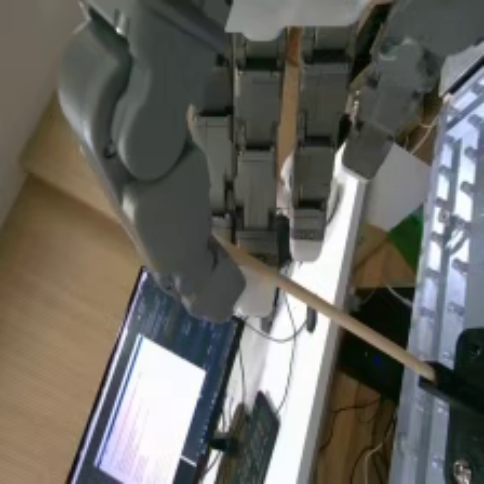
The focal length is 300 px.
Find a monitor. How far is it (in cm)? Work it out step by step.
Position in the image: (156, 409)
Edge pixels: (104, 375), (218, 415)
Size in pixels = √((218 - 104)² + (415 - 375)²) = 121 px
True size ≈ 32.6 cm
Depth = focal length × true size / size in pixels = 300 × 32.6 / 121 = 80.8 cm
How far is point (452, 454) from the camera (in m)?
0.17
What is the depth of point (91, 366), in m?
2.33
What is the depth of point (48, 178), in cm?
230.6
